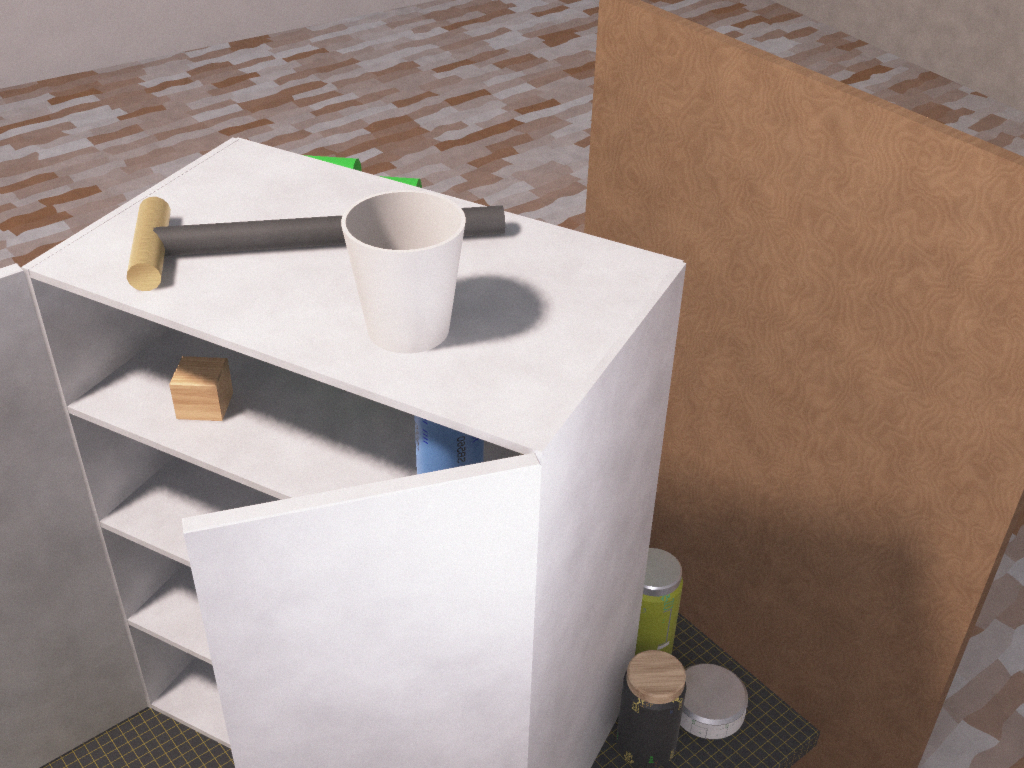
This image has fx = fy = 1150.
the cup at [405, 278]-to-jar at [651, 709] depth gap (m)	0.38
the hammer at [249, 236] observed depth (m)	0.97
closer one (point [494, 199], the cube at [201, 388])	cube at [201, 388]
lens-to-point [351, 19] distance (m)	4.81
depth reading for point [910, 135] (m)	1.26
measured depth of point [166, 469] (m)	1.20
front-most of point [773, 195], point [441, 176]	point [773, 195]
